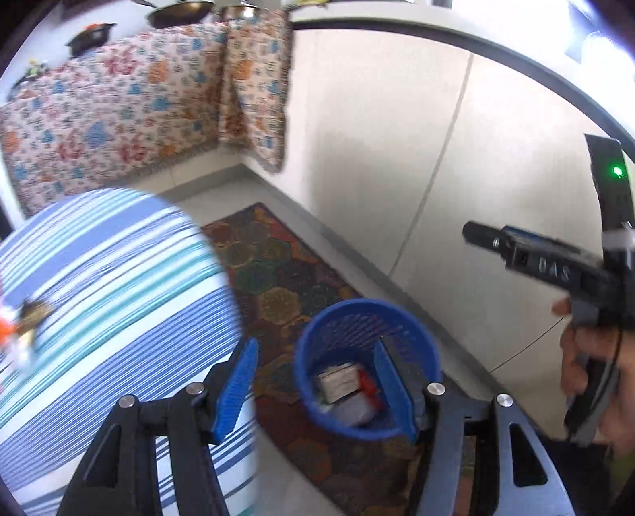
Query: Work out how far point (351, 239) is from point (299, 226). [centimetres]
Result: 28.2 cm
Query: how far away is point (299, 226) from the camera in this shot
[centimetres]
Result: I'd say 97.1 cm.
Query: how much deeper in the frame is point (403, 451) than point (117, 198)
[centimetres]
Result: That's about 18.0 cm.
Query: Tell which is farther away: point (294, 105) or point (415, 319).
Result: Point (294, 105), I'd say.
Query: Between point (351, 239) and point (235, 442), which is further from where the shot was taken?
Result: Point (351, 239), I'd say.
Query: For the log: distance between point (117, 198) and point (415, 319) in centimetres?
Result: Best guess: 53.8 cm.
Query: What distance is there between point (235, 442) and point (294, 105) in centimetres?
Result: Roughly 81.3 cm in a straight line.
